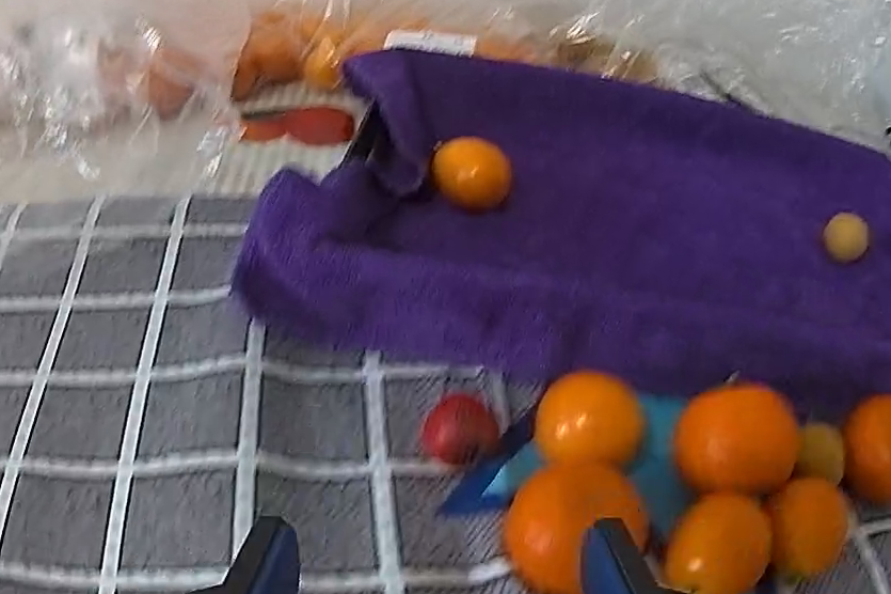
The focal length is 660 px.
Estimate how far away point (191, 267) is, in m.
0.254
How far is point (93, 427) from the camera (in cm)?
20.1
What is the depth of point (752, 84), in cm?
37.9
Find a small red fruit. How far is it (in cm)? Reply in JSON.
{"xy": [458, 427], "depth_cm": 19.6}
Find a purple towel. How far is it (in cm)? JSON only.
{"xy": [664, 253], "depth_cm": 28.8}
